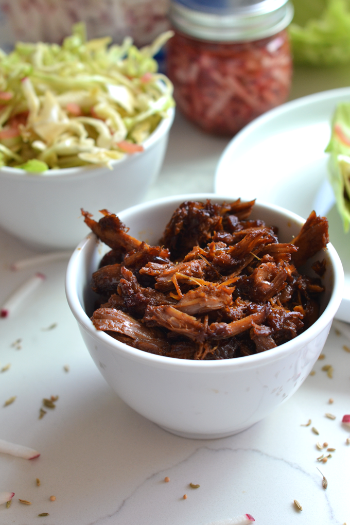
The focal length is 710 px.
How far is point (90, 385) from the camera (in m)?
0.359
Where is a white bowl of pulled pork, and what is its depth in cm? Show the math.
Location: (204, 307)
Edges: (70, 305), (336, 307)
Span in the image = √((336 − 70)² + (307 − 305)²) = 266 px
Physical span ≈ 11.2 cm
Depth = focal length × physical span / span in the image = 710 × 11.2 / 266 = 29.9 cm
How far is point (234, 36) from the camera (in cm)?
47.0
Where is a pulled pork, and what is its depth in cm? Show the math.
Location: (208, 283)
Edges: (92, 289), (323, 272)
Span in the image = √((323 − 92)² + (289 − 272)²) = 232 px
Physical span ≈ 9.8 cm
Depth = focal length × physical span / span in the image = 710 × 9.8 / 232 = 30.0 cm
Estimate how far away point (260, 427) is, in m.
0.333
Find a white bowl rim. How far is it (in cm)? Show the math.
Location: (208, 363)
Edges: (68, 298), (338, 304)
Span in the image = √((338 − 68)² + (304 − 298)²) = 270 px
Physical span ≈ 10.8 cm
Depth = focal length × physical span / span in the image = 710 × 10.8 / 270 = 28.4 cm
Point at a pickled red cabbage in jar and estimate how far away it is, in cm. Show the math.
Location: (229, 80)
Edges: (174, 84), (291, 73)
Span in the image = √((291 − 174)² + (84 − 73)²) = 118 px
Physical span ≈ 8.1 cm
Depth = focal length × physical span / span in the image = 710 × 8.1 / 118 = 48.7 cm
